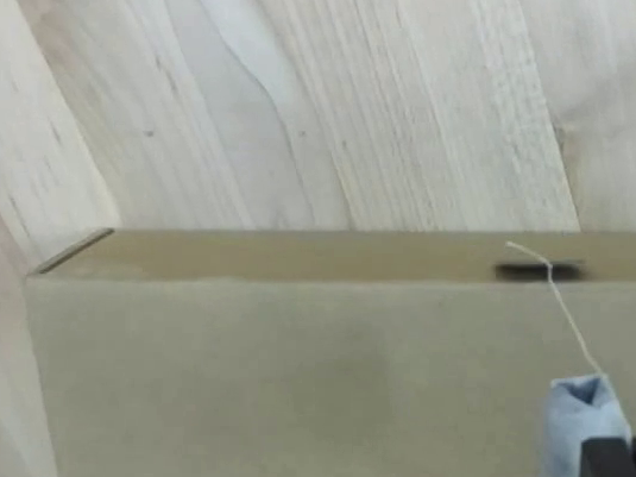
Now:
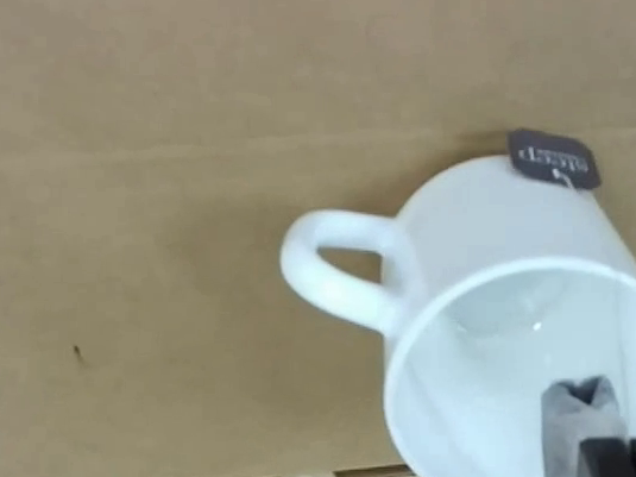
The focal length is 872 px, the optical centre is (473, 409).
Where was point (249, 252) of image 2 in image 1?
out of view
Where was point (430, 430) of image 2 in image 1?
out of view
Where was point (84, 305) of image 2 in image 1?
out of view
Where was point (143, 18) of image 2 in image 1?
[492, 395]
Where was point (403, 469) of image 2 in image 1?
out of view
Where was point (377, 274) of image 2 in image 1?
out of view
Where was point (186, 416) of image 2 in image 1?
out of view
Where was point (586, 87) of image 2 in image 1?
out of view
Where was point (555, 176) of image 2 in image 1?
out of view
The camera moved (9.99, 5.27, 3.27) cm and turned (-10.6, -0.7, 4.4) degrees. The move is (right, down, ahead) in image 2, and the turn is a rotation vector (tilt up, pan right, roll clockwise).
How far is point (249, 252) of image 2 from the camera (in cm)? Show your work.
Same point in image 1: out of view, so can't triangulate
Depth ≈ 28.7 cm
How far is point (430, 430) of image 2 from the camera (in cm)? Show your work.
Same point in image 1: out of view, so can't triangulate
Depth ≈ 23.9 cm
